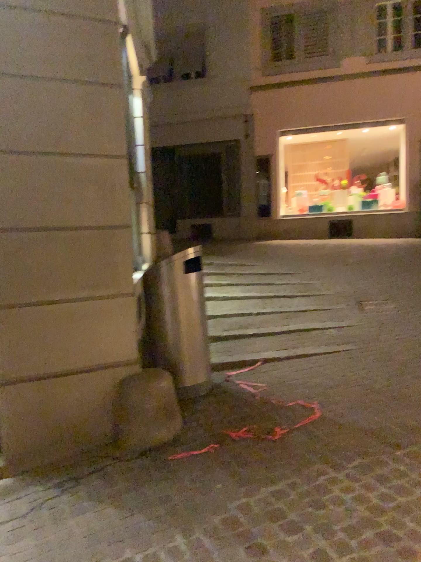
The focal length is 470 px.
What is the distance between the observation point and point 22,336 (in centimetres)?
298

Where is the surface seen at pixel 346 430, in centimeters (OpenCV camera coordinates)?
(88, 100, 299)

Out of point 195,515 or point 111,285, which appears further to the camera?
point 111,285

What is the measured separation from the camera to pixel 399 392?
3.39 meters

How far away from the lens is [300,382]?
3.78 m

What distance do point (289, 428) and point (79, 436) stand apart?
1416 millimetres

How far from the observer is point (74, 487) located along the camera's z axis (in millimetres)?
2729

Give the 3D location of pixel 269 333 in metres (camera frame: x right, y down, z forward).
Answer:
(0.63, 0.61, 4.88)

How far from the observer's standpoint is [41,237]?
299 centimetres

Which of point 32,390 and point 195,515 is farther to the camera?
point 32,390

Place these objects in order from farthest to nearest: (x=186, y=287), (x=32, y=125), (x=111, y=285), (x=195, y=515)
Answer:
1. (x=186, y=287)
2. (x=111, y=285)
3. (x=32, y=125)
4. (x=195, y=515)

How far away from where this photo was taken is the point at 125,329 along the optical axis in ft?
10.7

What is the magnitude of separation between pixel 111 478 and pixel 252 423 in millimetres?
988

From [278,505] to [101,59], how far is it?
2.87 m

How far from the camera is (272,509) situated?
91.3 inches

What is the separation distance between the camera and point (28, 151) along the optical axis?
115 inches

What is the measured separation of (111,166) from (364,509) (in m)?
2.50

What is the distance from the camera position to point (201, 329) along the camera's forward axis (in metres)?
3.75

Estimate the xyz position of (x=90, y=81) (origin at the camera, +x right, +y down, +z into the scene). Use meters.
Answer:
(-0.78, -1.27, 3.06)

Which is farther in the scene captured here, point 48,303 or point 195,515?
point 48,303

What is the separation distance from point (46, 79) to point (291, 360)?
2969 millimetres

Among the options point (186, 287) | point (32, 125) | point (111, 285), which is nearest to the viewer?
point (32, 125)

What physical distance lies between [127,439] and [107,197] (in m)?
1.63
